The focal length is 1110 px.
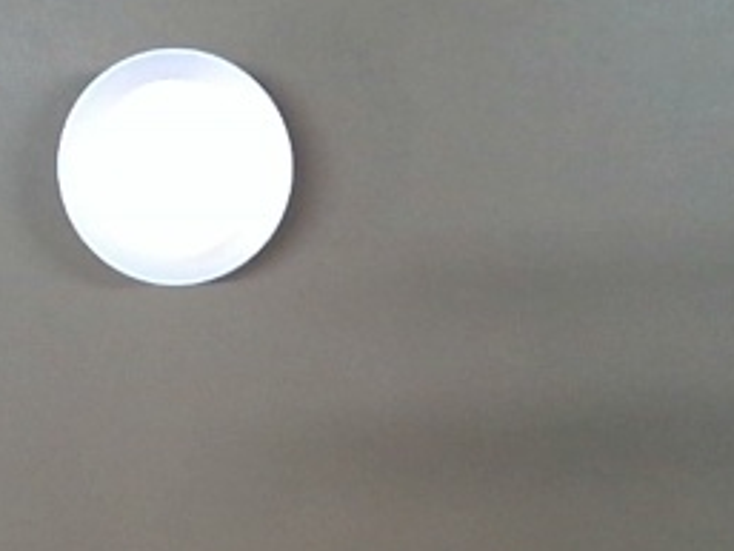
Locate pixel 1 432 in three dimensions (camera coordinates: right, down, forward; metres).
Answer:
(-0.206, 0.088, 0.599)

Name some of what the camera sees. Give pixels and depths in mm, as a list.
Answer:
- pink bowl (172, 167): 595 mm

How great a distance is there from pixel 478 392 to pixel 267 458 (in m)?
0.125

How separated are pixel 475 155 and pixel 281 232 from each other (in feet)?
0.371

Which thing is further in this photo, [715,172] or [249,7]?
[715,172]

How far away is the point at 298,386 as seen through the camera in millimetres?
620

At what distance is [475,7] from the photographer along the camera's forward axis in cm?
61.4

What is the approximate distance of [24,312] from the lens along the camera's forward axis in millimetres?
596

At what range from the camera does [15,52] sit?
22.96 inches

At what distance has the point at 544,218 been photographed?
62.9cm

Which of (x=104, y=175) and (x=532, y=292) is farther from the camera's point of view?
(x=532, y=292)

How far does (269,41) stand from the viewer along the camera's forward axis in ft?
1.973

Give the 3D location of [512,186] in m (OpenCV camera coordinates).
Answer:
(0.077, -0.047, 0.626)

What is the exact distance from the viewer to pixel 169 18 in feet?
1.946

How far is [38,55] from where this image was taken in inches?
23.04

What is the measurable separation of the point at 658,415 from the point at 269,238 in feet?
0.795

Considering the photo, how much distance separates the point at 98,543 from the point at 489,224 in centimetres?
28.4
